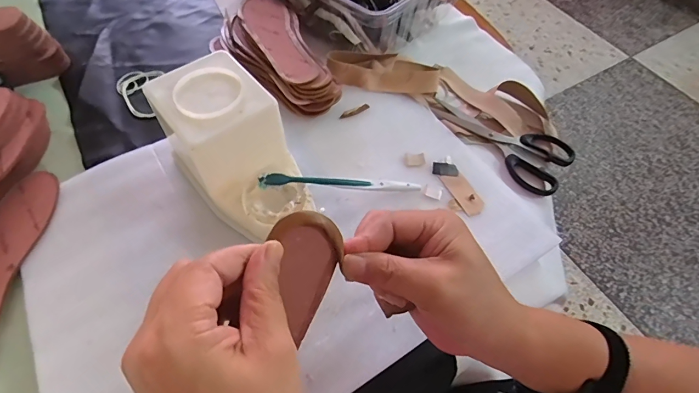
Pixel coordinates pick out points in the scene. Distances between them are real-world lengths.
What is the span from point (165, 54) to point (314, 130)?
29.1cm

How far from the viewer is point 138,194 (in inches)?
17.56

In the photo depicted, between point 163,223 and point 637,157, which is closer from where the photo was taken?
point 163,223

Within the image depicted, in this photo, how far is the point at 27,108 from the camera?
476mm

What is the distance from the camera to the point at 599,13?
182.6 cm

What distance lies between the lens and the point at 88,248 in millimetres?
402

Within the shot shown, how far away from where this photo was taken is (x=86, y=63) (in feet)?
1.85

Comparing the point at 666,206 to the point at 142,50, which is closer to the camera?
the point at 142,50

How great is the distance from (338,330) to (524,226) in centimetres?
24.4

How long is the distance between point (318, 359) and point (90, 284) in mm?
237

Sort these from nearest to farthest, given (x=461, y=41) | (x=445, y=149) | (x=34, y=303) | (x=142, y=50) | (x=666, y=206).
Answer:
1. (x=34, y=303)
2. (x=445, y=149)
3. (x=142, y=50)
4. (x=461, y=41)
5. (x=666, y=206)

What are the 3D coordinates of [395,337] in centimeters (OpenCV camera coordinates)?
(4.4, 13.4, 36.6)

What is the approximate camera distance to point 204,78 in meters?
0.39

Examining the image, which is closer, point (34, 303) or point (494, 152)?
point (34, 303)

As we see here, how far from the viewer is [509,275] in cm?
42.3

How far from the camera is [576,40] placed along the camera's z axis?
1.70m

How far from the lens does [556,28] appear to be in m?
1.74

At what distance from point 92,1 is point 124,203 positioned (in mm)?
454

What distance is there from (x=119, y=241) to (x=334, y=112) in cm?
29.7

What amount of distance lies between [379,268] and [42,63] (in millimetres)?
580

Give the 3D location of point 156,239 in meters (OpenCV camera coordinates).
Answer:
(-0.206, 0.046, 0.411)

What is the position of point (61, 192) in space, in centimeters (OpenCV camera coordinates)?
(-33.7, -0.5, 45.0)

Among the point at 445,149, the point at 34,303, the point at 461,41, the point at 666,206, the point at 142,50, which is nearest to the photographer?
the point at 34,303
